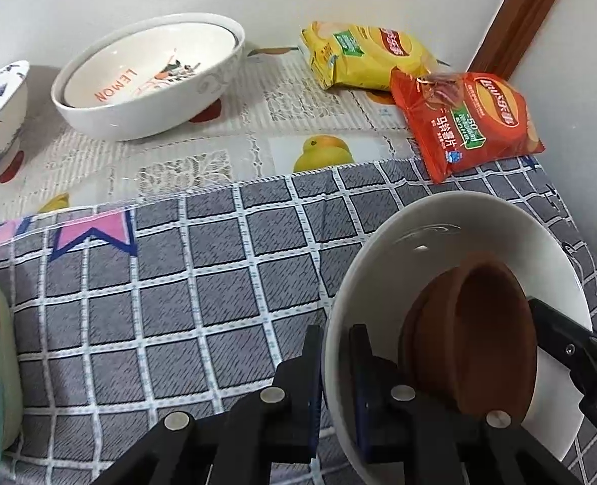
> Depth reading at the yellow crisp bag located at x=366, y=56 (millimeters)?
287mm
> Could you check which is nearer to the camera, the checked cloth located at x=189, y=299 or the fruit-print tablecloth located at x=250, y=127?
the checked cloth
> Point x=234, y=62 vs the large white bowl marked LEMON located at x=149, y=76: is the first one farther from the camera? (yes/no)
no
> Is it the red crisp bag located at x=467, y=122 or the plain white bowl located at x=446, y=228 that's closer to the camera?
the plain white bowl
> From this vantage point, how far off is point x=108, y=391 (millimeters)?
153mm
